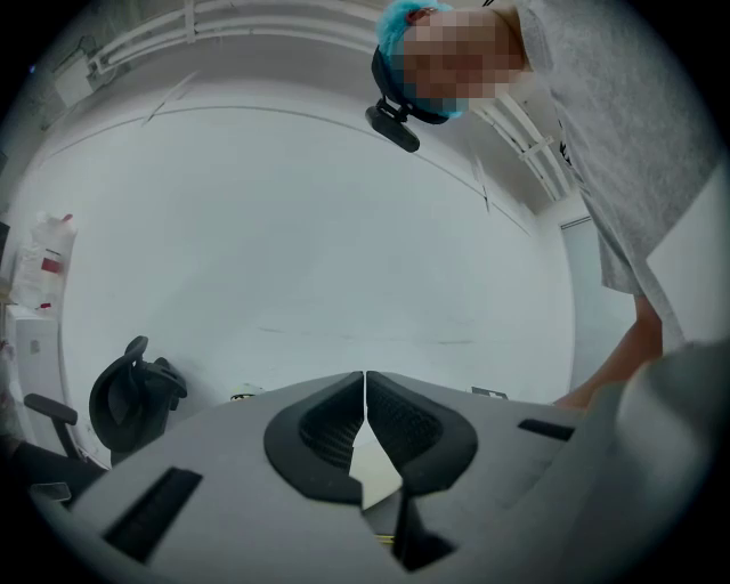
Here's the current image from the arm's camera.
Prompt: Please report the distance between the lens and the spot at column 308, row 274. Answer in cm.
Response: Depth: 58.8 centimeters.

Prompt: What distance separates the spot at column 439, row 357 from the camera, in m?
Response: About 0.732 meters.

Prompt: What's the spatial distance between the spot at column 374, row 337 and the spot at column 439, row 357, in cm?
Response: Looks like 35.5 centimeters.

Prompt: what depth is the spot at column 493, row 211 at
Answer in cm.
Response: The spot at column 493, row 211 sits about 113.2 centimeters away.

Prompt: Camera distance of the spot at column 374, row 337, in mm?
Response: Its depth is about 639 millimeters.

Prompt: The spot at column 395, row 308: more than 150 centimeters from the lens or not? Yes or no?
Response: No

